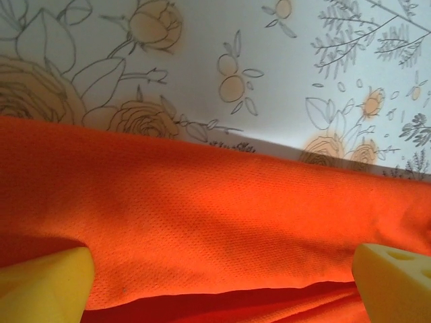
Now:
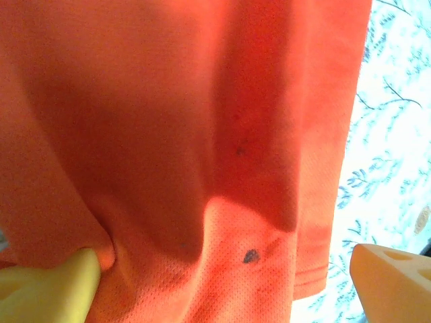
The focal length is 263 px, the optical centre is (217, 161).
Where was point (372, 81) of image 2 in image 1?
hidden
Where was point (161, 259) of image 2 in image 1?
out of view
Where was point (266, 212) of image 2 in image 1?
out of view
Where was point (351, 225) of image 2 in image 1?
out of view
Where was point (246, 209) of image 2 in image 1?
out of view
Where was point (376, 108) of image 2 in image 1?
hidden
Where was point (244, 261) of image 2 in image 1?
out of view
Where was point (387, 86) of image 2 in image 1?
hidden
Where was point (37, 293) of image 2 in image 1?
on the gripper
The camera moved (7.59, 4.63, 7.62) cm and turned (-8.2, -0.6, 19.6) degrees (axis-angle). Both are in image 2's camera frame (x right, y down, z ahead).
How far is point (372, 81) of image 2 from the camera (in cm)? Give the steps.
Same point in image 1: hidden, so can't triangulate
Estimated depth ~ 16.9 cm
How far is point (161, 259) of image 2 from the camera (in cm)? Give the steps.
Same point in image 1: out of view, so can't triangulate
Estimated depth ~ 10.1 cm
